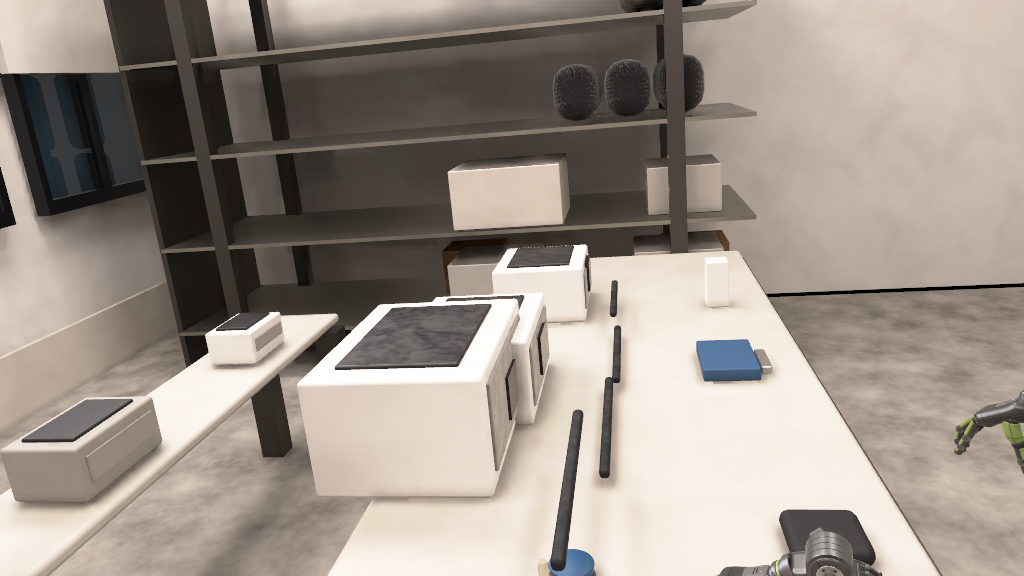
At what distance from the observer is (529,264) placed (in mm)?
3416

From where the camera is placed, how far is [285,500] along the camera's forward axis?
3587 mm

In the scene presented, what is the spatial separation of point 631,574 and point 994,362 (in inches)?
148.16

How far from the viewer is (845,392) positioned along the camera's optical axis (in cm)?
417.2

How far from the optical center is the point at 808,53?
17.951 feet

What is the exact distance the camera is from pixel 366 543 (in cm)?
187.9

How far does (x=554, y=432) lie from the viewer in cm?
237.1

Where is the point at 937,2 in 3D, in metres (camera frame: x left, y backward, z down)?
(-3.049, -5.254, -2.046)

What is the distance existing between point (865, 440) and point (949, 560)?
93.7 cm

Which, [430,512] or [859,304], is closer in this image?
[430,512]

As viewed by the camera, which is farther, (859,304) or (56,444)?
(859,304)

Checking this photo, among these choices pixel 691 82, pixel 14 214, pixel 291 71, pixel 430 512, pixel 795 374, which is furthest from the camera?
pixel 291 71

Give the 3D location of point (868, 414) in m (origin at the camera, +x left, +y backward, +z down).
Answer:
(-1.896, -3.899, 0.673)

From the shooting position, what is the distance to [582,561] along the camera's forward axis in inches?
65.41

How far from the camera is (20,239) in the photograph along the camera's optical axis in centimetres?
500.9

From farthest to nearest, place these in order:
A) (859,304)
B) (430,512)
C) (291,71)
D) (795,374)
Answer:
(291,71) > (859,304) > (795,374) > (430,512)

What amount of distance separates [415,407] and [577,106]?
2.951m

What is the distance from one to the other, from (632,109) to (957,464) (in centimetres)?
255.0

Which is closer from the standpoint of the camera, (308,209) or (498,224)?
(498,224)

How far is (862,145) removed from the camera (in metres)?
5.598

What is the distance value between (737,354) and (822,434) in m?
0.567

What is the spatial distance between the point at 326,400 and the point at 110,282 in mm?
4703

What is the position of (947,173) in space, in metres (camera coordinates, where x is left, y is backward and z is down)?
(-3.306, -5.567, -0.869)
